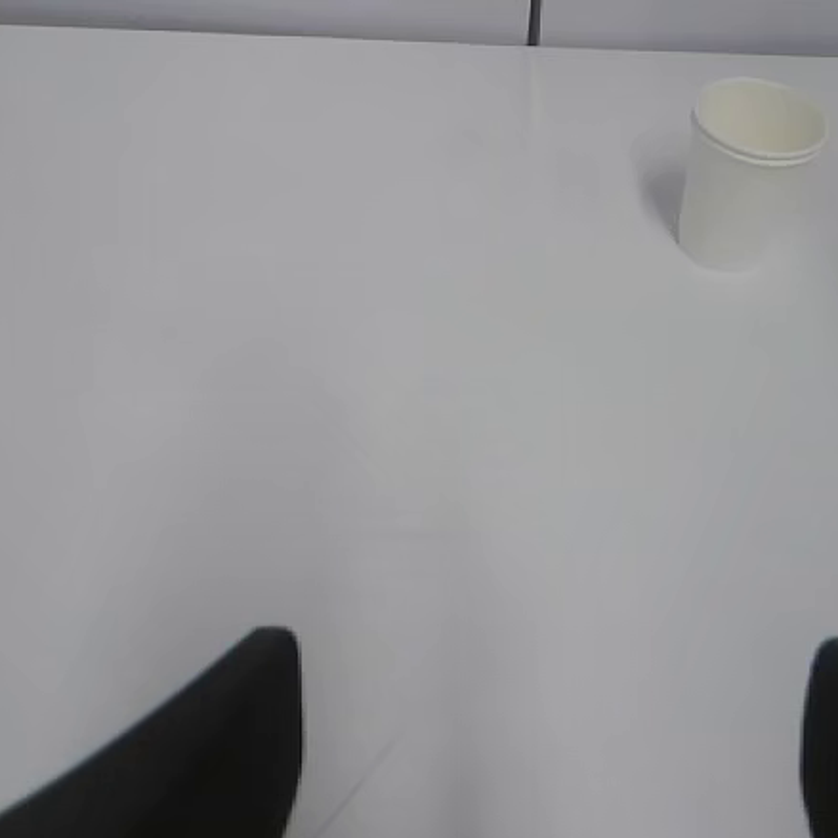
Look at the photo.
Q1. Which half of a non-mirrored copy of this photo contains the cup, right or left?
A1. right

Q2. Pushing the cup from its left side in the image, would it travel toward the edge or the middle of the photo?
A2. the edge

